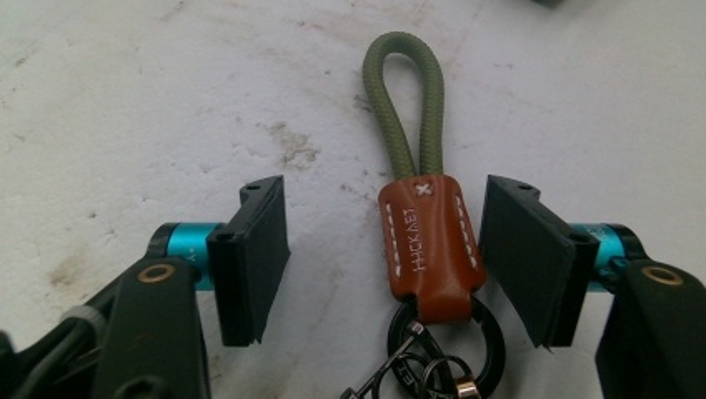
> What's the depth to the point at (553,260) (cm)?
6.7
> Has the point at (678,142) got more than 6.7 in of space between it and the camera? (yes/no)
No.
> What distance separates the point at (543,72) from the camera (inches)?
5.5
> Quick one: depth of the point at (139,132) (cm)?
12.6
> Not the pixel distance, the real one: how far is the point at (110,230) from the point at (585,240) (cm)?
12.3
